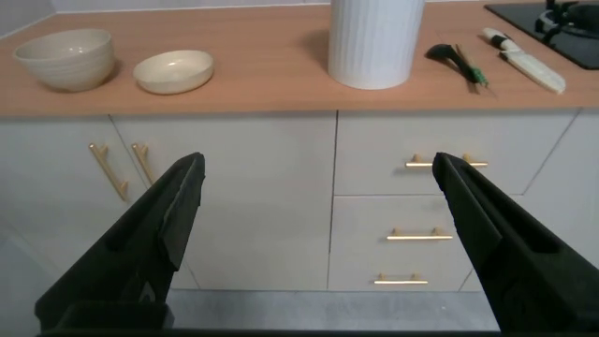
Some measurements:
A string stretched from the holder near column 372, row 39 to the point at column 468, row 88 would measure 7.4 inches.
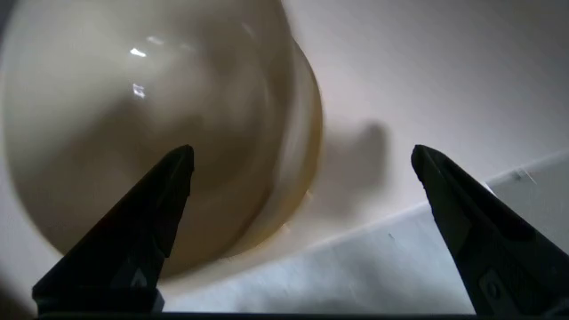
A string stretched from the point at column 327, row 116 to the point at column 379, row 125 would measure 1.2 inches.
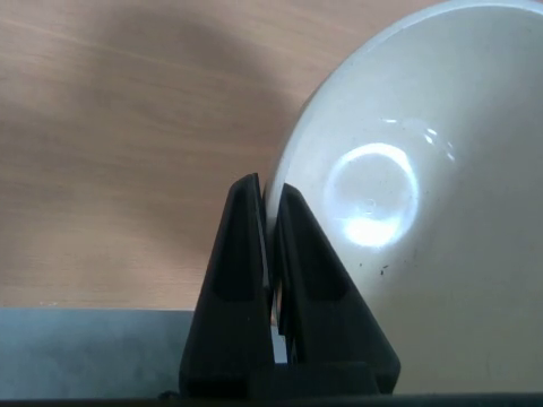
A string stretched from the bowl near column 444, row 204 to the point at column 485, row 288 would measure 1.7 inches.
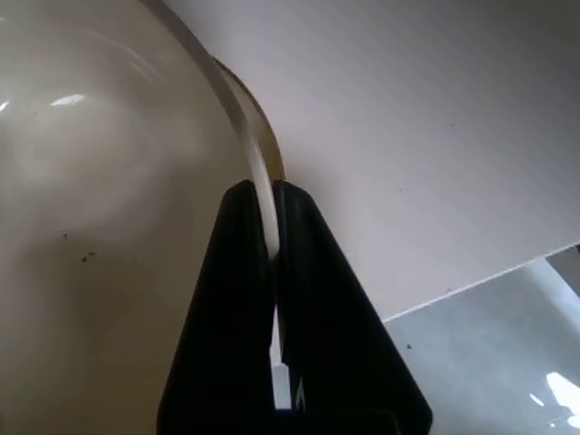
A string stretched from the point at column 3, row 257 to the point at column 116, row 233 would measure 1.8 inches.
